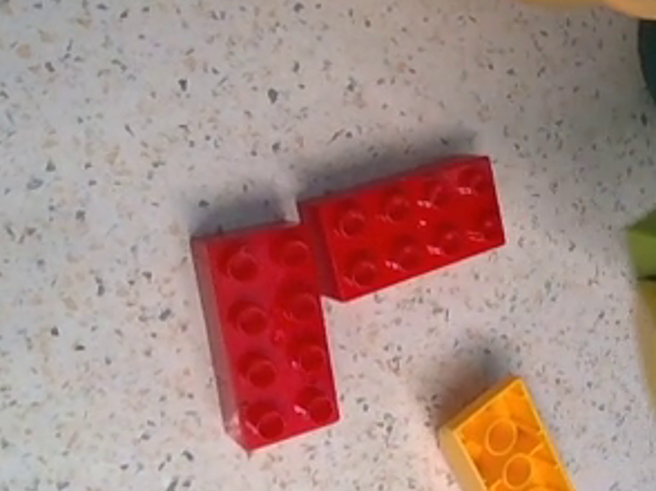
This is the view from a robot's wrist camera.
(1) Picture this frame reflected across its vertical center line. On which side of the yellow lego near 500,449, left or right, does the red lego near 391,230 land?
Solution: right
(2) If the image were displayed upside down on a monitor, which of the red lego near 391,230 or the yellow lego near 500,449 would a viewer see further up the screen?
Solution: the yellow lego
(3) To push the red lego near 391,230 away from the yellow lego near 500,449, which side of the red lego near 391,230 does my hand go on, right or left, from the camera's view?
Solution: right
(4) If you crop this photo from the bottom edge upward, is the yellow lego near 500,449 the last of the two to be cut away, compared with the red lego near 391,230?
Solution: no
